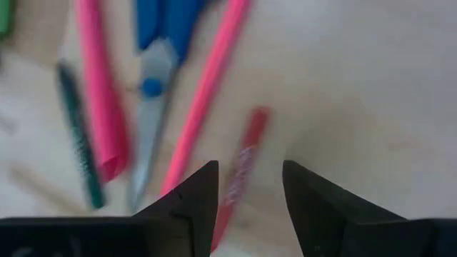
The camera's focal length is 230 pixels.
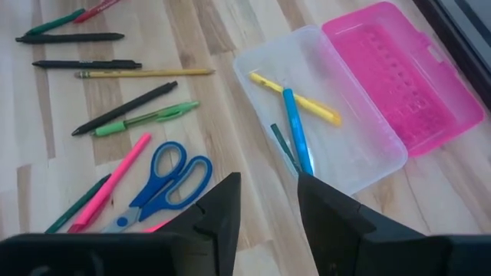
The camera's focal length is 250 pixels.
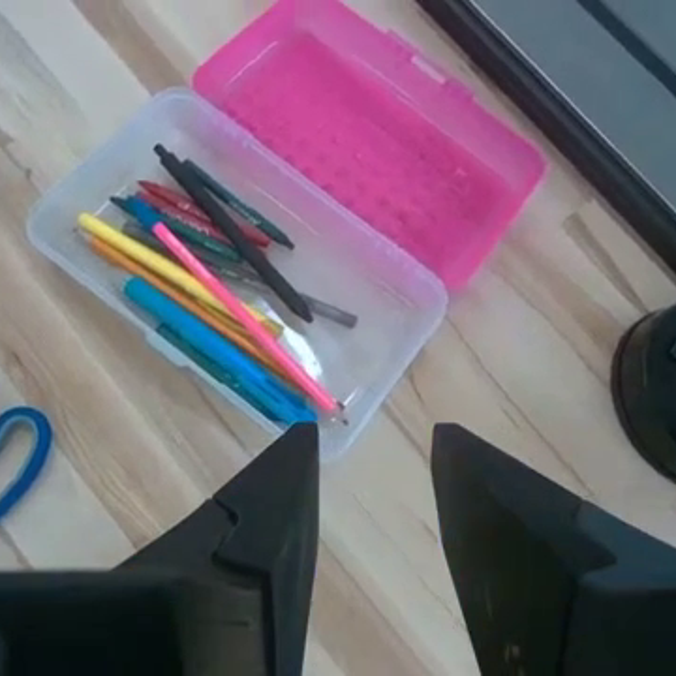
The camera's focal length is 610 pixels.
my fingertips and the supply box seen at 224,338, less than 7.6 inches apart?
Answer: No.
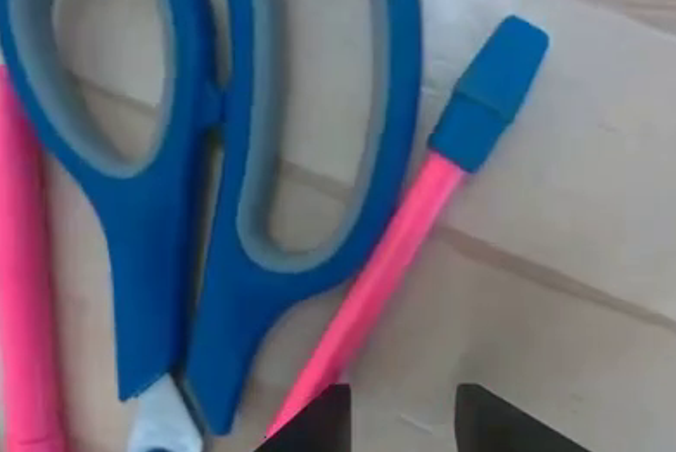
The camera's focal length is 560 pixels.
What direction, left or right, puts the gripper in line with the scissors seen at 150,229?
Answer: Left.
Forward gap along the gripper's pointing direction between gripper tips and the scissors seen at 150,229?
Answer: 0.4 inches.
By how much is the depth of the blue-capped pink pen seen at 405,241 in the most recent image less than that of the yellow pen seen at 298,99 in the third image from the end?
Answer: 9.2 inches.
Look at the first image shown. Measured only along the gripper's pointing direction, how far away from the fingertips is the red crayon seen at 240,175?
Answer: 0.2 inches.
